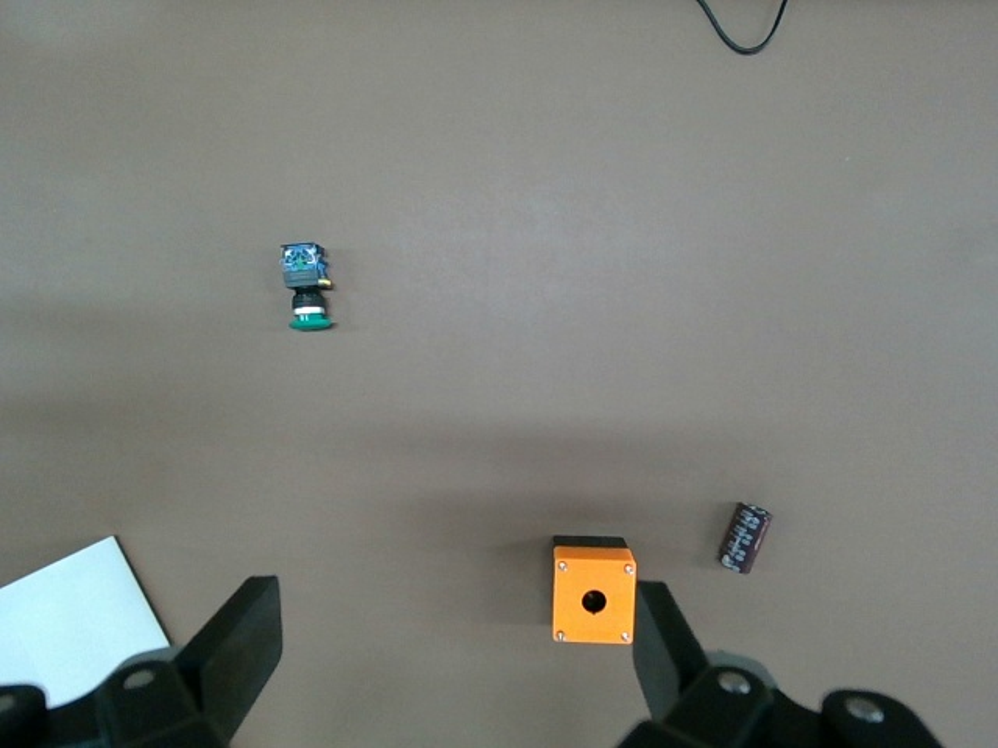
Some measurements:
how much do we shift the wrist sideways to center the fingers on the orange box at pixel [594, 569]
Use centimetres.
9.6 to the right
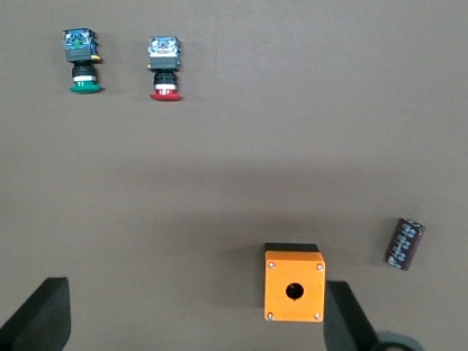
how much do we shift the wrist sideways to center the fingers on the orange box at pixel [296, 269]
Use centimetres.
9.5 to the right
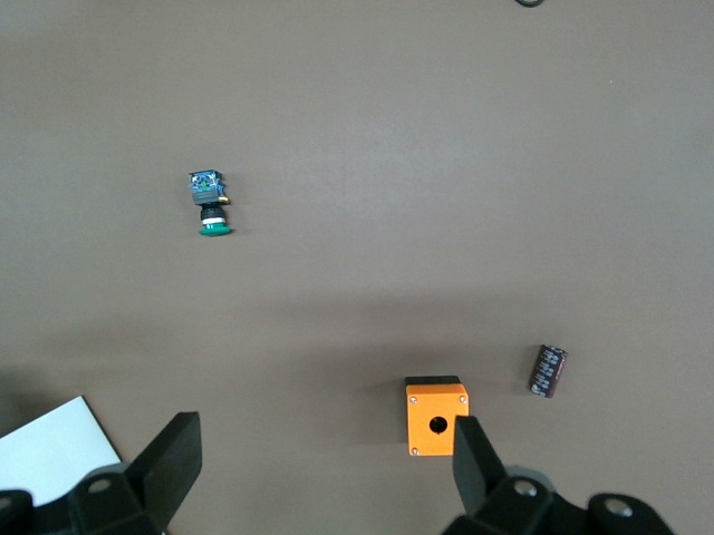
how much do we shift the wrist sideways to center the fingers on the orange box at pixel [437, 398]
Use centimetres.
10.7 to the right
